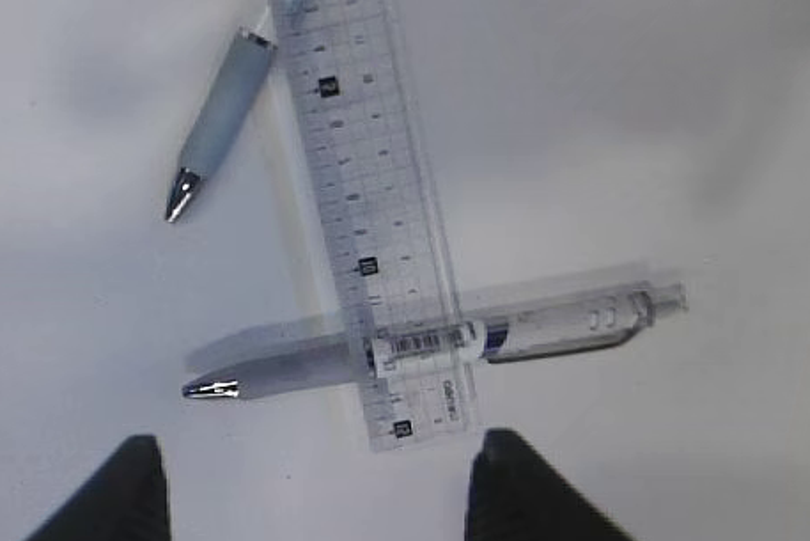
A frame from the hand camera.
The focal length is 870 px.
Input: to reach the ruler @ (366, 185) do the jaws go right? (yes/no)
Output: yes
Input: Current distance from fingertips to the grey pen @ (284, 366), in m?
Output: 0.130
Input: So how far away from us is the ruler @ (366, 185) in this picture, in m?
Output: 0.240
